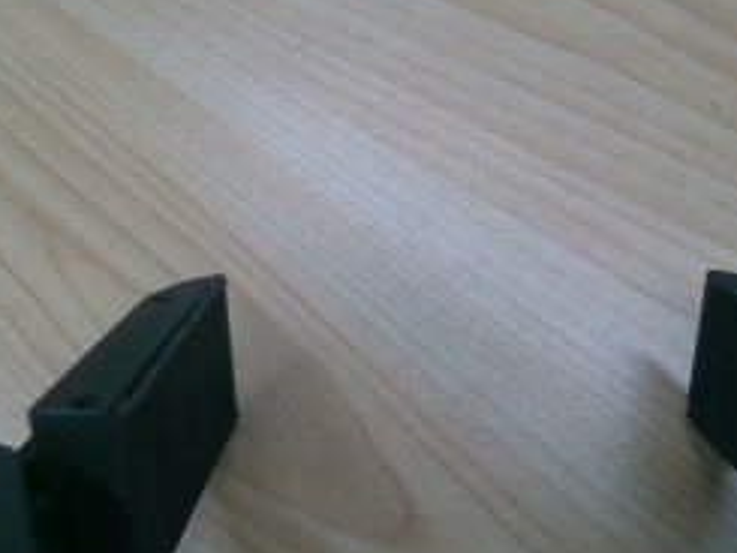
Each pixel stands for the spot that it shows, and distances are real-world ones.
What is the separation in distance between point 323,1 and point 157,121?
0.048 meters

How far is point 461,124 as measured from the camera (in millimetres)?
131

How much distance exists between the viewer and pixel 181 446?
0.075 m

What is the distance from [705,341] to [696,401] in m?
0.019

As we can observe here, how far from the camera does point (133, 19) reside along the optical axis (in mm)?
151

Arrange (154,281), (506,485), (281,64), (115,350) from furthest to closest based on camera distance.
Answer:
1. (281,64)
2. (154,281)
3. (506,485)
4. (115,350)

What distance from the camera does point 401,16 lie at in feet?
0.485

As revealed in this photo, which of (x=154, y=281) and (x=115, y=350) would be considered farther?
(x=154, y=281)

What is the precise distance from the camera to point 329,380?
10.7cm

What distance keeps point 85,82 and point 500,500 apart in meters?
0.119

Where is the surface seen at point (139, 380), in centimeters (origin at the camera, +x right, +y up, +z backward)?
(-2.3, -1.0, -6.7)

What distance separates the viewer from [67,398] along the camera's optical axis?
6.4cm

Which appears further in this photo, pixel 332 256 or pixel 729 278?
pixel 332 256

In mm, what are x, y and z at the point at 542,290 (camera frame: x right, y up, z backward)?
(30, -2, -112)

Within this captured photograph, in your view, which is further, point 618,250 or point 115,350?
point 618,250

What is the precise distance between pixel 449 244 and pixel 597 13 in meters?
0.071

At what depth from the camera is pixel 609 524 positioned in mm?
93

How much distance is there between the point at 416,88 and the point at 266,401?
0.072 meters

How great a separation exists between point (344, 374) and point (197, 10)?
0.096 m

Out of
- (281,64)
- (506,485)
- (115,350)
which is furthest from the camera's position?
(281,64)

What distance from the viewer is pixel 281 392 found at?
0.347 feet

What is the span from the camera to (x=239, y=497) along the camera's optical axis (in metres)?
0.098

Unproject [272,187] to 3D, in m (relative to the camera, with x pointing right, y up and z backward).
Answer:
(-0.018, 0.017, -0.126)
